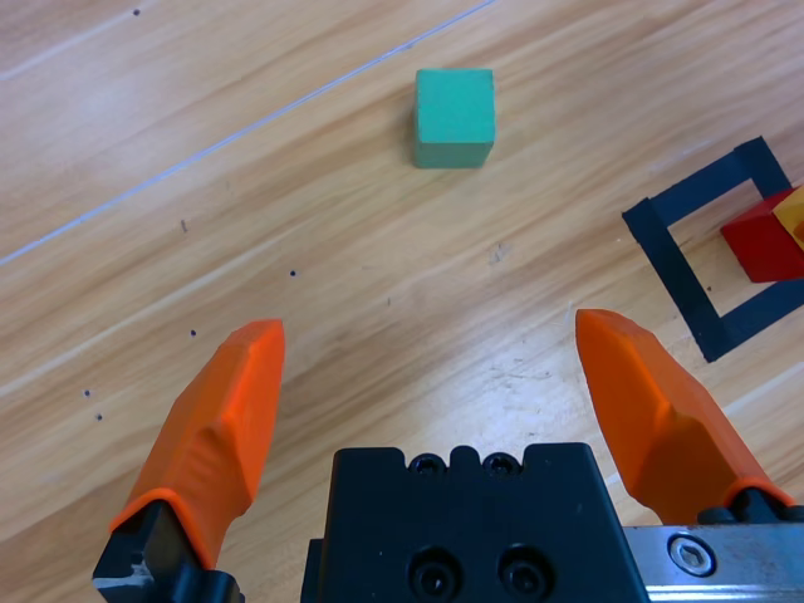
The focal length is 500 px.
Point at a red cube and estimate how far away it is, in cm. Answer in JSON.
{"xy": [760, 239], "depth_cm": 27.4}
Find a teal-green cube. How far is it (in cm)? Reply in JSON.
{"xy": [455, 117], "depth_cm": 25.6}
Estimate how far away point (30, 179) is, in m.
0.290
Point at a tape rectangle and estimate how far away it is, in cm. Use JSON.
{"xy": [666, 259], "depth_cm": 29.6}
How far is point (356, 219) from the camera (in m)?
0.293
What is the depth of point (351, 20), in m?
0.300
